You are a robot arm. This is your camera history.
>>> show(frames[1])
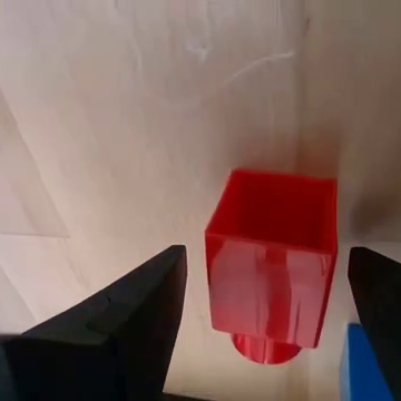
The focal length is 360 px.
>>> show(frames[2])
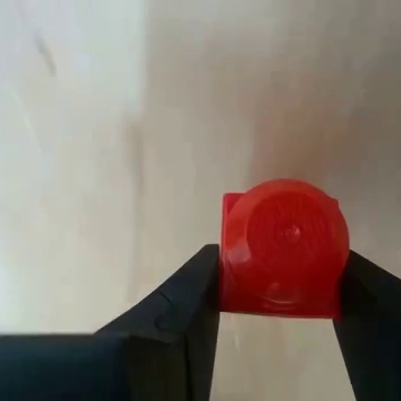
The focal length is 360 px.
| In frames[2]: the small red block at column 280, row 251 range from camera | 7.8 cm |
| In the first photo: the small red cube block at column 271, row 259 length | 5.5 cm |
